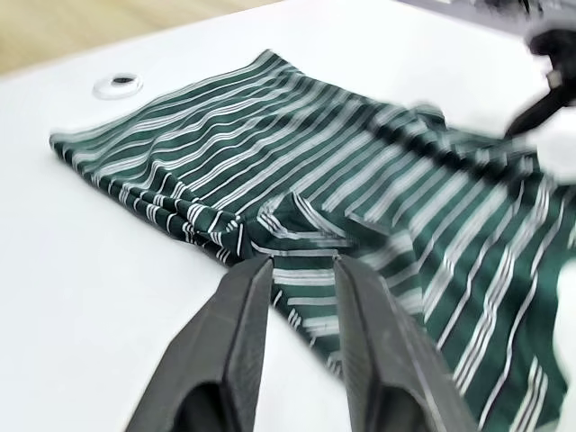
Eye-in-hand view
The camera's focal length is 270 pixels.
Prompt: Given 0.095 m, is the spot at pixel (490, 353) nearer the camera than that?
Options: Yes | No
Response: No

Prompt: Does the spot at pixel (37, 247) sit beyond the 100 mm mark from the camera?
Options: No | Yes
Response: Yes

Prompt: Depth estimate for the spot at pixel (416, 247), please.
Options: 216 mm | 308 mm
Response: 216 mm

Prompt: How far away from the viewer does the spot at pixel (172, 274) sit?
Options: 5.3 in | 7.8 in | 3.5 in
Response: 7.8 in

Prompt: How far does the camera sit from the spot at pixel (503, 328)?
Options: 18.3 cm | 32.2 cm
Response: 18.3 cm

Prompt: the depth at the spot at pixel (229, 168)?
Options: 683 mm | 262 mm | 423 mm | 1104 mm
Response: 262 mm

